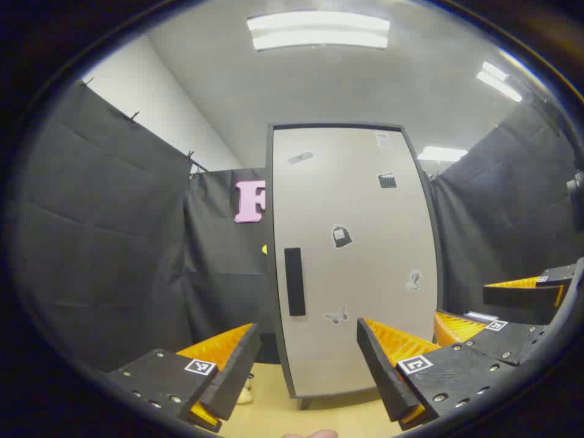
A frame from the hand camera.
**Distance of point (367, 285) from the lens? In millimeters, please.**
381 mm

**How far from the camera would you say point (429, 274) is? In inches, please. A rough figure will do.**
15 in

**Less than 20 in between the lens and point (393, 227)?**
Yes

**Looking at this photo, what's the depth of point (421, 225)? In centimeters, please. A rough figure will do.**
41 cm

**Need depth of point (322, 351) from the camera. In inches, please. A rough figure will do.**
13 in

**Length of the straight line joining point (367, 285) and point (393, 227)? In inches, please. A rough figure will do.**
6 in

